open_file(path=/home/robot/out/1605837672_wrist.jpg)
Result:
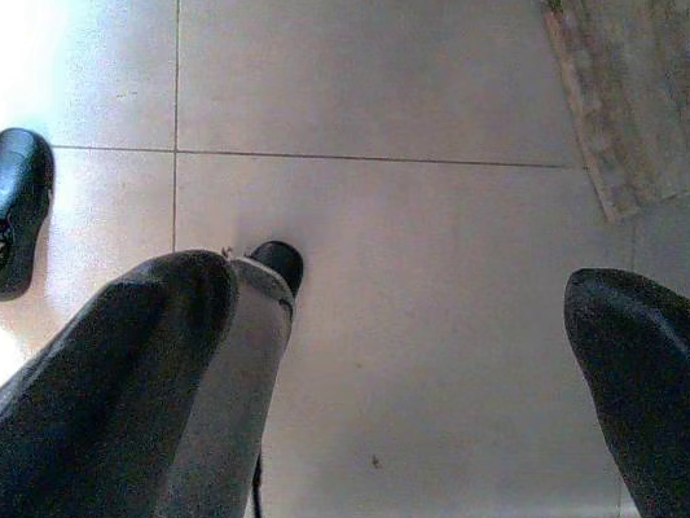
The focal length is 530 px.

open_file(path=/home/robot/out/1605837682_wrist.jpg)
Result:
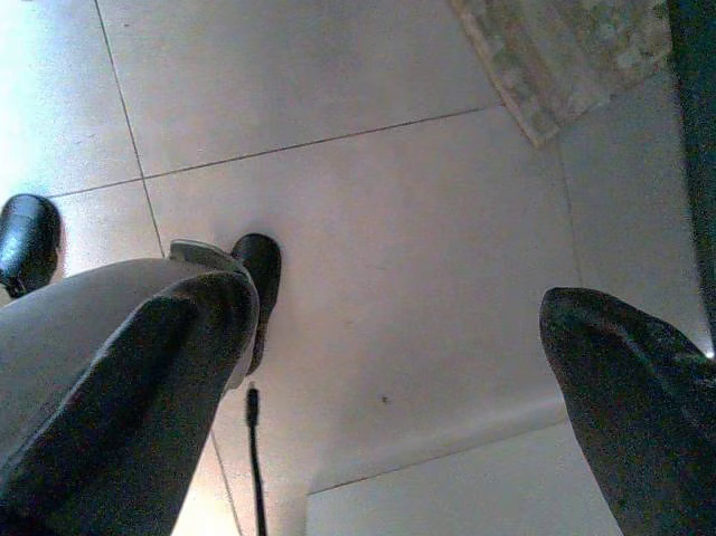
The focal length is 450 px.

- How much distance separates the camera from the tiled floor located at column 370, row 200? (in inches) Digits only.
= 24.4
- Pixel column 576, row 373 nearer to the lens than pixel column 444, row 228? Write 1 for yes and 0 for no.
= 1
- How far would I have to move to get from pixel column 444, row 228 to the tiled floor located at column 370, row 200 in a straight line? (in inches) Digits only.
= 4.4
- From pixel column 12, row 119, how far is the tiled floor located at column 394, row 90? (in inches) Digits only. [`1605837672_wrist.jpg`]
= 17.0
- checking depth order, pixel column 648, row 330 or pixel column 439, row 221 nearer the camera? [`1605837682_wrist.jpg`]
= pixel column 648, row 330
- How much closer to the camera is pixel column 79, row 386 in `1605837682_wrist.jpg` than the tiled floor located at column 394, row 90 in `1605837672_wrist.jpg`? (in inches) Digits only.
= 21.5
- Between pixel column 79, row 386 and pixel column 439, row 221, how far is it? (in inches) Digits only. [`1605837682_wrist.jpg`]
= 23.5
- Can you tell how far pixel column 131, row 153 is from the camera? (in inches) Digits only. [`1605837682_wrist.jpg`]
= 22.8
